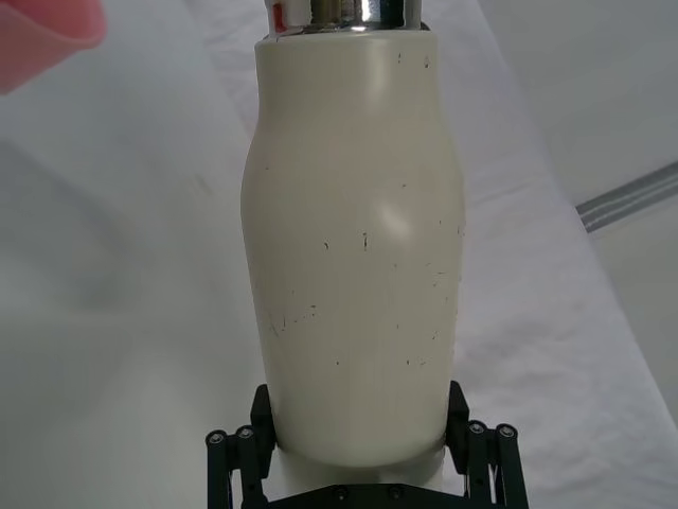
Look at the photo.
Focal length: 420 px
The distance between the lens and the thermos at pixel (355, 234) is 4.1 in.
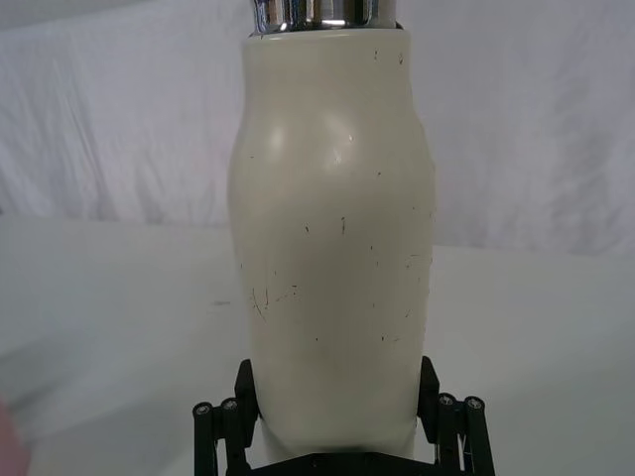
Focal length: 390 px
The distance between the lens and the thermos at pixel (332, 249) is 4.2 in.
